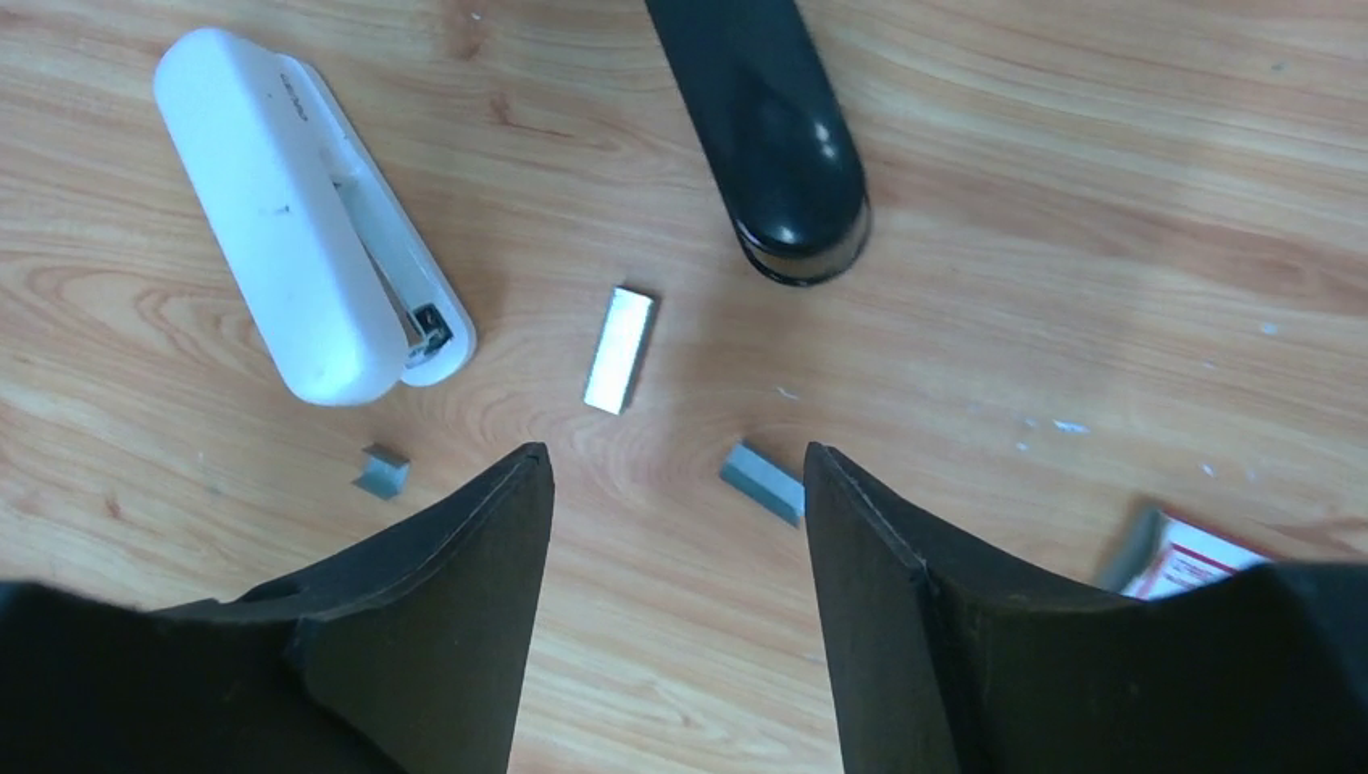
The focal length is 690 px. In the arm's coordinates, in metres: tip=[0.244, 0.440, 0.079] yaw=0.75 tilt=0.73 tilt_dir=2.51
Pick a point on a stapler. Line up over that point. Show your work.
Stapler: pixel (354, 305)
Spot straight below the gripper: (695, 408)
Offset right in the picture ≈ -0.074 m
Offset up in the picture ≈ 0.033 m
Picture right, in the arm's axes = (cos(yaw), sin(yaw)) = (cos(0.75), sin(0.75)) = (0.732, 0.682)
Picture up, in the arm's axes = (-sin(yaw), cos(yaw)) = (-0.682, 0.732)
Move = offset right · picture right + offset up · picture up = -0.074 · (0.732, 0.682) + 0.033 · (-0.682, 0.732) = (-0.077, -0.026) m
Target = tip + move = (0.244, 0.440) + (-0.077, -0.026) = (0.167, 0.414) m
Distance to move = √((-0.077)² + (-0.026)²) = 0.081 m
Already lined up (within 0.02 m)? 0.081 ≥ 0.02, so no
